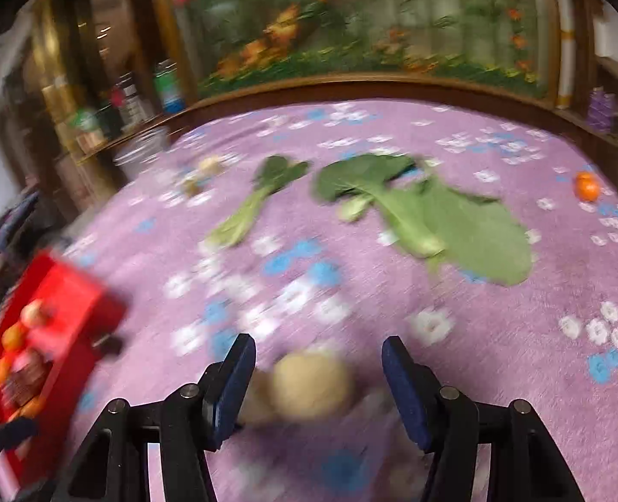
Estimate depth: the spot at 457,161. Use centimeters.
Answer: About 27.4 centimeters.
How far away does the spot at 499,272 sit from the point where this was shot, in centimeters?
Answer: About 15.4 centimeters.
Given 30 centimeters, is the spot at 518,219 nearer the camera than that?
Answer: Yes.
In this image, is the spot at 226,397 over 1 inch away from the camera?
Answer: Yes.
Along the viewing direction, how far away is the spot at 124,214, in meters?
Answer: About 0.313 meters.
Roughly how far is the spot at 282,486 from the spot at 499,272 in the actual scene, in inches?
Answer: About 7.5 inches.
